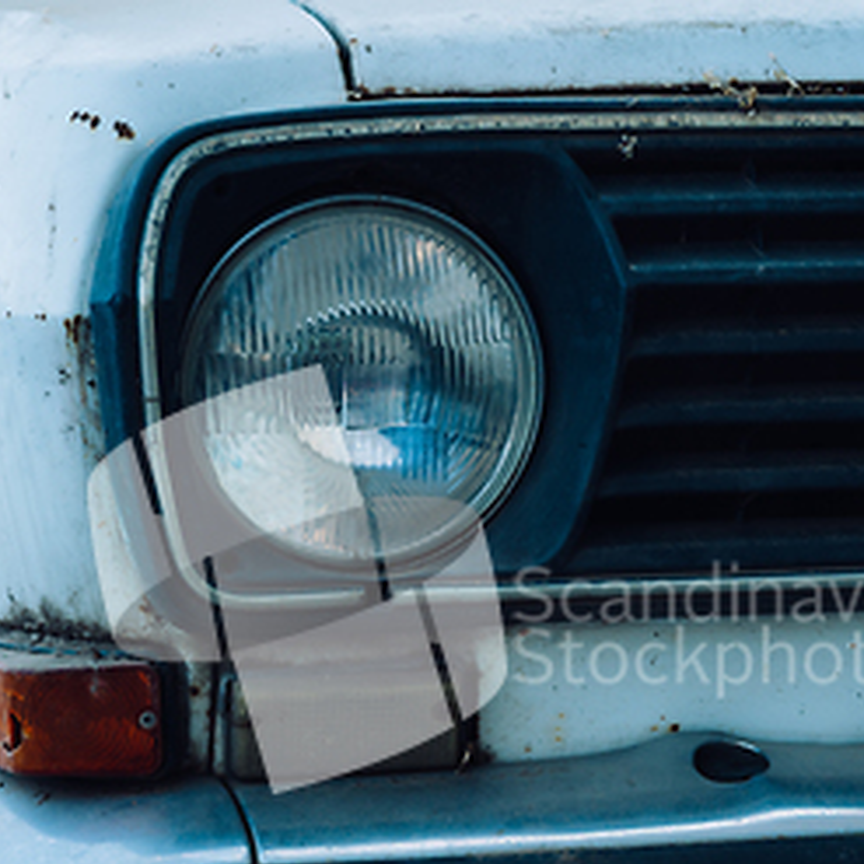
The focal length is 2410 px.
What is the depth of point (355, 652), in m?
1.140
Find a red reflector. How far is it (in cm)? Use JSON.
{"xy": [61, 715], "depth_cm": 114.1}
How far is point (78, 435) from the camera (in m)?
1.116
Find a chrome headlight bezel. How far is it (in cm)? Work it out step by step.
Pixel: (379, 313)
Endpoints: (246, 232), (512, 487)
Apparent size = √((512 − 246)² + (487 − 232)²) = 368 px
Real size ≈ 17.5 cm
Depth = focal length × real size ÷ apparent size = 2410 × 17.5 ÷ 368 = 114.6 cm
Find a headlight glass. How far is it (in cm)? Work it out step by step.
Pixel: (379, 383)
Endpoints: (313, 204), (414, 554)
Apparent size = √((414 − 313)² + (554 − 204)²) = 364 px
Real size ≈ 17.2 cm
Depth = focal length × real size ÷ apparent size = 2410 × 17.2 ÷ 364 = 113.9 cm
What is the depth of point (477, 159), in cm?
113.0
